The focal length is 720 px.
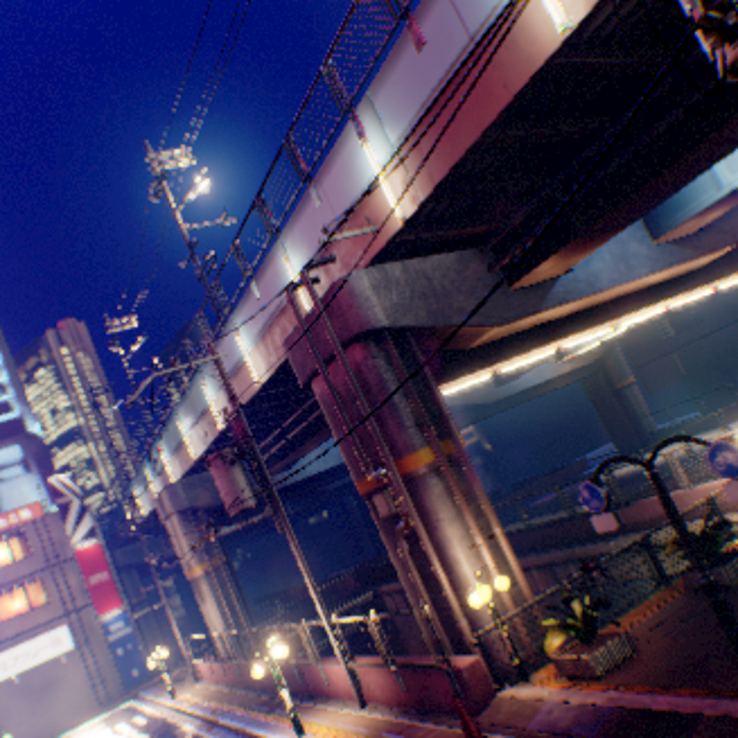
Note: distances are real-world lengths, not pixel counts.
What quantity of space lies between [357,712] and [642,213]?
13342 mm

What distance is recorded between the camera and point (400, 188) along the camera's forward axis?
14607 millimetres

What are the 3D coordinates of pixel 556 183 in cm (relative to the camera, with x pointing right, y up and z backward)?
(381, 378, -1541)

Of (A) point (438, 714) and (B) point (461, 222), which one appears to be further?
(B) point (461, 222)

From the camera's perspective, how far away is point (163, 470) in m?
37.3

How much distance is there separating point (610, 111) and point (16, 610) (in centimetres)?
4109

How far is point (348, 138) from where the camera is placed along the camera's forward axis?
15.5m

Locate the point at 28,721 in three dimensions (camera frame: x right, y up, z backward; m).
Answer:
(-19.12, -19.74, -38.32)

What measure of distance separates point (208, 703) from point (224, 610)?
720cm

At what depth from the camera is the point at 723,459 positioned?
32.6 feet

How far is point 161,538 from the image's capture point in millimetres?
58203

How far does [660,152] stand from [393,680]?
1218 cm

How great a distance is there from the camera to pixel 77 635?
1597 inches

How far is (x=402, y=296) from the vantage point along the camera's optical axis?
53.7 feet

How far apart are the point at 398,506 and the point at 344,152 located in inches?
309

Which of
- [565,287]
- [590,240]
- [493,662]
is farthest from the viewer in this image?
[565,287]

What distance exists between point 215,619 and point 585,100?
29332 mm

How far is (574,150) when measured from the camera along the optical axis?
15.3 meters

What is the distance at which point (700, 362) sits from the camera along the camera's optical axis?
57.6 meters

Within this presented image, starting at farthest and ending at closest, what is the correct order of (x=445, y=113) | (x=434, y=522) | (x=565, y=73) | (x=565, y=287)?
1. (x=565, y=287)
2. (x=434, y=522)
3. (x=445, y=113)
4. (x=565, y=73)

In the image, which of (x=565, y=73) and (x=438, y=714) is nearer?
(x=565, y=73)

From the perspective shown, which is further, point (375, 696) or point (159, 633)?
point (159, 633)

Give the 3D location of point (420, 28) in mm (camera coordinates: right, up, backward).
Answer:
(848, 5875, -12887)
